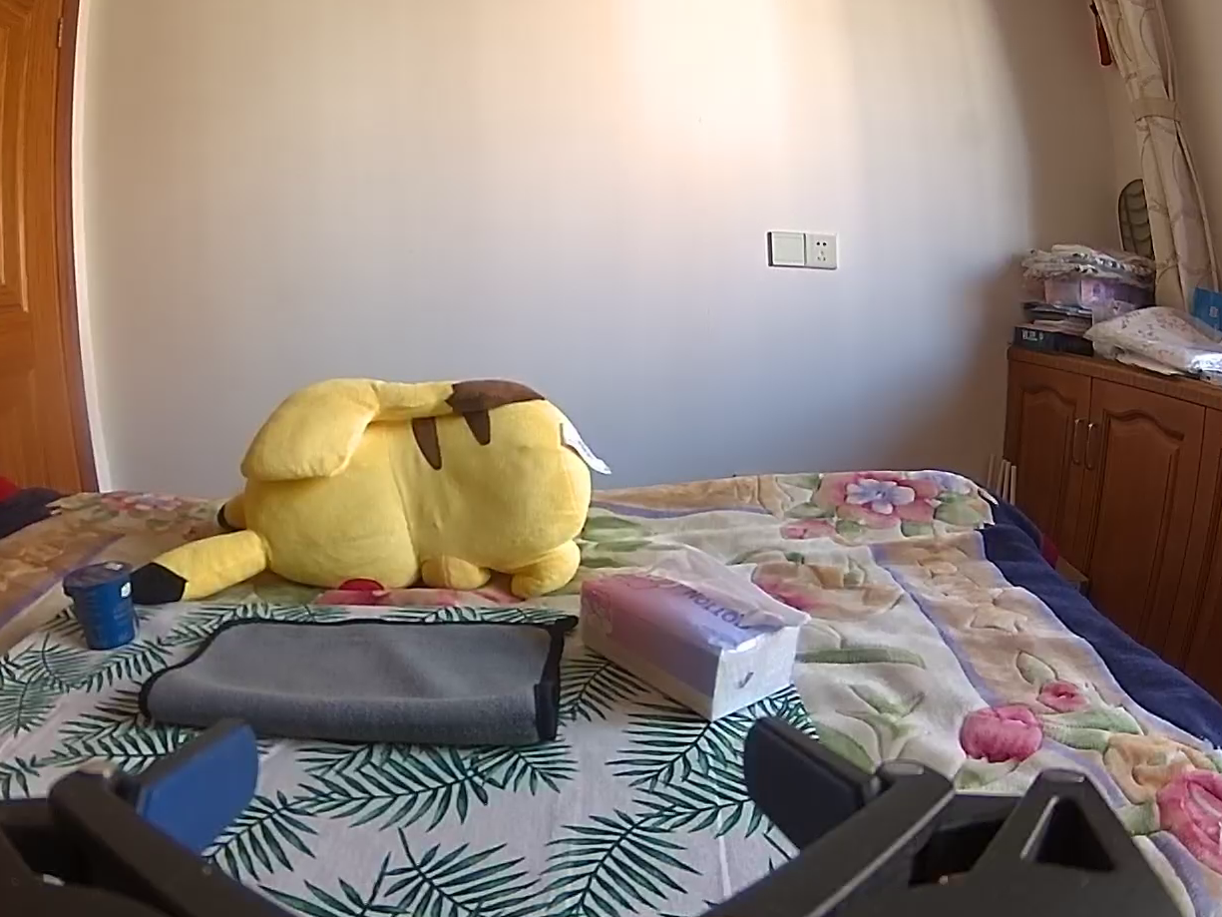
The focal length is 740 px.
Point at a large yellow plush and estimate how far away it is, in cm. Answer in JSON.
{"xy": [392, 484], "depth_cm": 76.8}
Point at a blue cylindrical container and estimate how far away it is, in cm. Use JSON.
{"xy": [99, 587], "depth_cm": 58.4}
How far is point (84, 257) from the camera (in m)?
1.75
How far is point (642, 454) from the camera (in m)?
1.76
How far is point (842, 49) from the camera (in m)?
1.36
